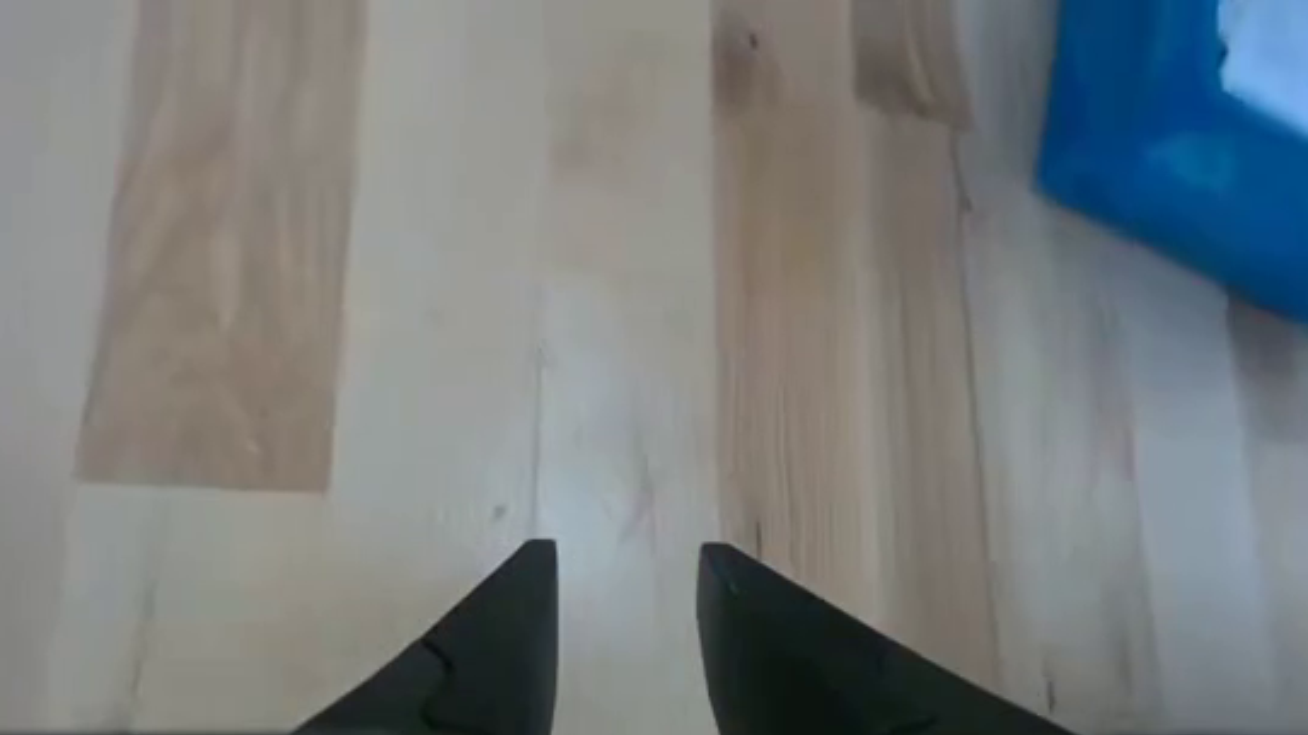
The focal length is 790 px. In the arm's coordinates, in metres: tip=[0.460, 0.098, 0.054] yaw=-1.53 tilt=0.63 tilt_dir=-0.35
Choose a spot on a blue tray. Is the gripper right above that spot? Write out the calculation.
Blue tray: at (1168, 160)
Spot straight below the gripper: (538, 587)
Error right in the picture ≈ 0.156 m
Error up in the picture ≈ 0.106 m
Picture right, in the arm's axes = (cos(yaw), sin(yaw)) = (cos(-1.53), sin(-1.53)) = (0.041, -0.999)
Picture up, in the arm's axes = (-sin(yaw), cos(yaw)) = (0.999, 0.041)
Move = error right × picture right + error up × picture up = 0.156 × (0.041, -0.999) + 0.106 × (0.999, 0.041) = (0.112, -0.151) m
New position = tip + move = (0.460, 0.098) + (0.112, -0.151) = (0.572, -0.053) m
Length of the move = √(0.112² + (-0.151)²) = 0.188 m
Lined up (within 0.02 m)? 0.188 ≥ 0.02, so no
